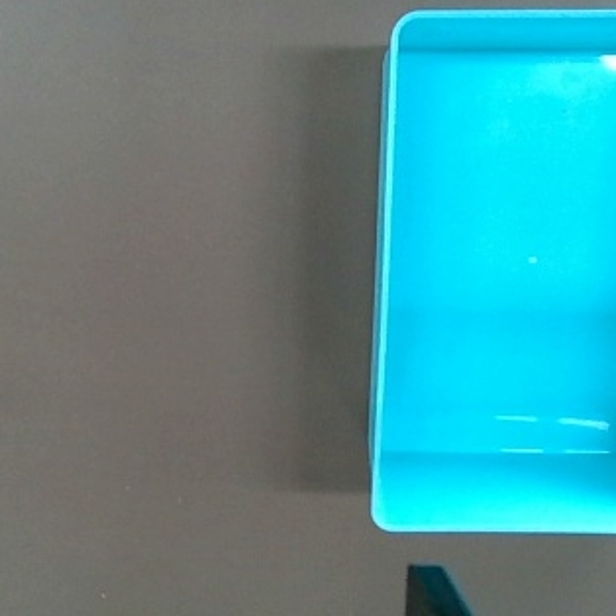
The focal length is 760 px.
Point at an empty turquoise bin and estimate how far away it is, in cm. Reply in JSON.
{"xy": [548, 283], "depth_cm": 54.8}
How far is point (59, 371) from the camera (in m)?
0.585
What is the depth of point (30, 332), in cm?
57.8
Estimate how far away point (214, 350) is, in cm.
57.5
